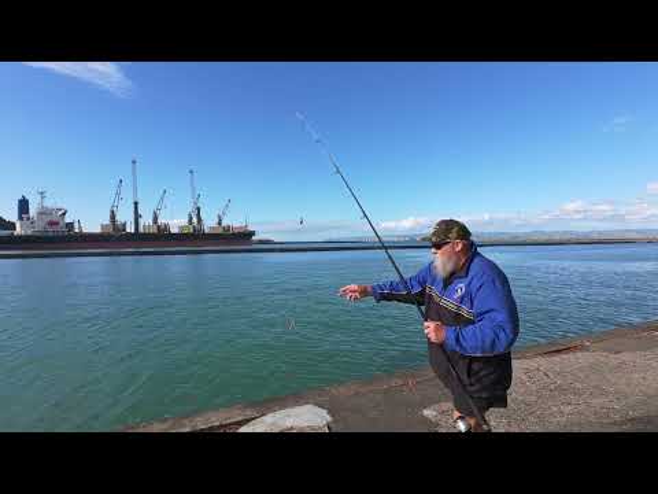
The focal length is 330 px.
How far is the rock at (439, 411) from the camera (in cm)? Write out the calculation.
Edge pixels: (422, 415), (452, 408)
True size ≈ 32.9 cm
Size in pixels = √((452 − 422)² + (415 − 408)²) = 31 px
Depth = focal length × true size / size in pixels = 330 × 32.9 / 31 = 350.2 cm
